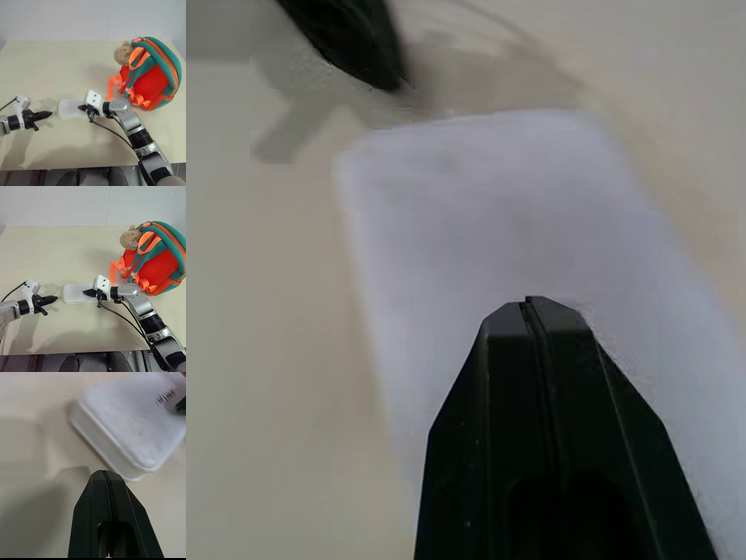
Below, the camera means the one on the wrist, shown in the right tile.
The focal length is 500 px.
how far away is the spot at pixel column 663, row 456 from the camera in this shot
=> 0.060 m from the camera.
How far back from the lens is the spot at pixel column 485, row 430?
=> Estimated at 0.061 m.
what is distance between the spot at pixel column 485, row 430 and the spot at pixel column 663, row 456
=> About 0.022 m, straight-line.
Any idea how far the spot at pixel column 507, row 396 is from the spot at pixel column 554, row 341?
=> Best guess: 0.012 m.
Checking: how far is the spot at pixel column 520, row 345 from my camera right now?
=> It's about 0.071 m away.
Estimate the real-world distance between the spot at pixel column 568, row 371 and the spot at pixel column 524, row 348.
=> 0.007 m or so.
